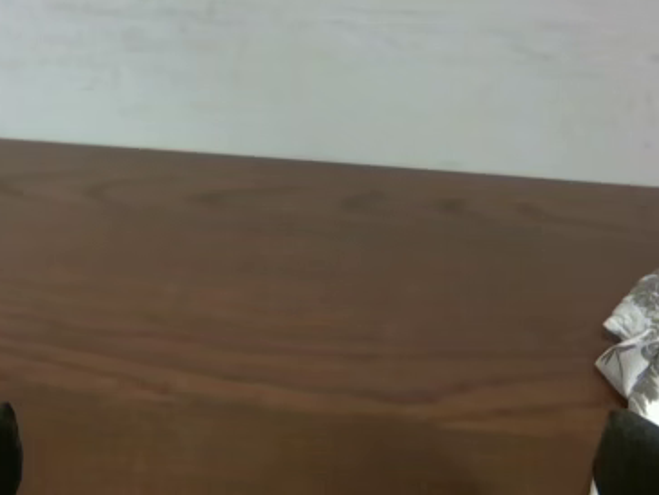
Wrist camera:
Point [470, 0] and point [0, 141]: distance (cm)? Digits only.
50.1
Tell me the distance between the camera and point [94, 279]. Report lengths in cm. Digits only.
41.4
Do you see a pale wall anywhere? Yes or no?
yes
